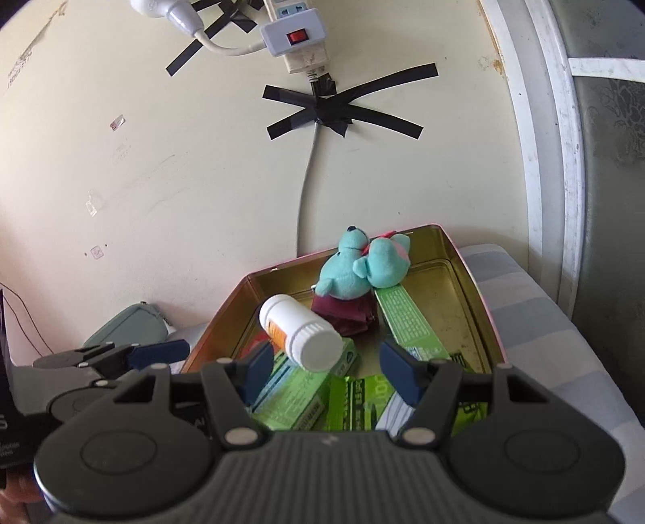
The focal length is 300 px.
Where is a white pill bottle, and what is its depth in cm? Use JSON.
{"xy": [310, 341], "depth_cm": 25.5}
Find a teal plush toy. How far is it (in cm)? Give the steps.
Position in the image: (339, 281)
Edges: (339, 298), (363, 232)
Size in pixels = √((363 - 339)² + (298 - 232)²) = 70 px
Actual size ≈ 7.8 cm
Distance from the camera = focal length · actual size / size in pixels = 300 · 7.8 / 70 = 33.4 cm
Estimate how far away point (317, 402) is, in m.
0.259
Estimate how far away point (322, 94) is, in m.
0.321
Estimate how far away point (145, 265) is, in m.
0.469
